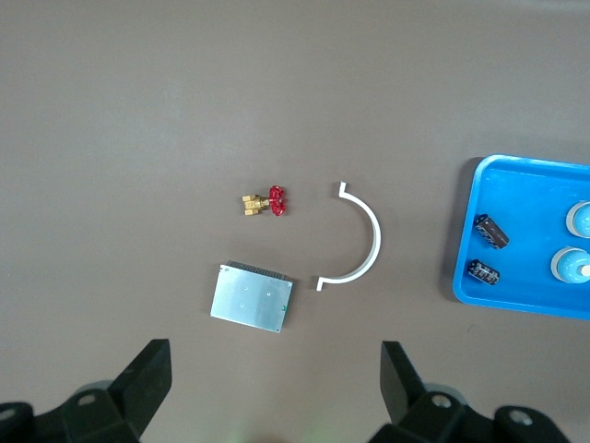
i need the depth for pixel x=50, y=202
Measure in centimetres.

65.6

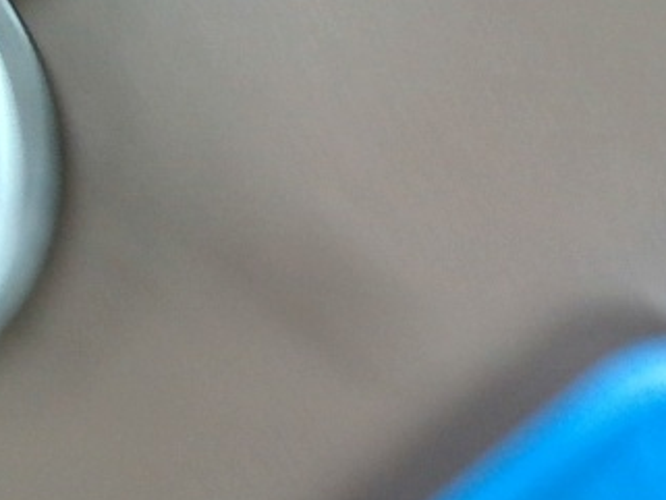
i need the depth for pixel x=235, y=332
Measure in centimetres.

26.6

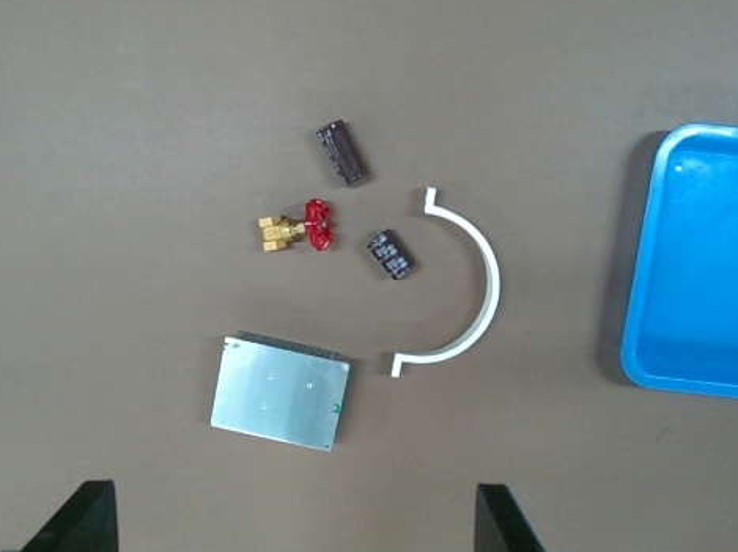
i need the depth for pixel x=409, y=489
Measure in centimetres.

67.7

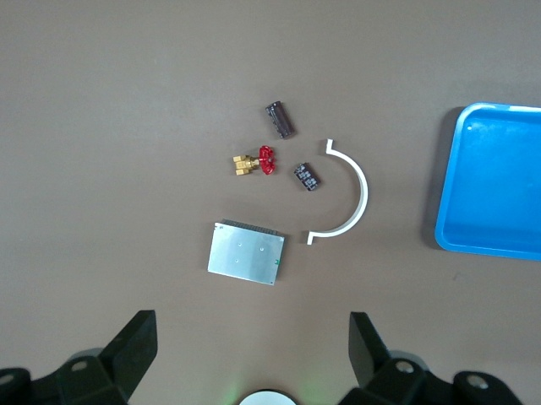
i need the depth for pixel x=453, y=99
Measure in centimetres.

57.6

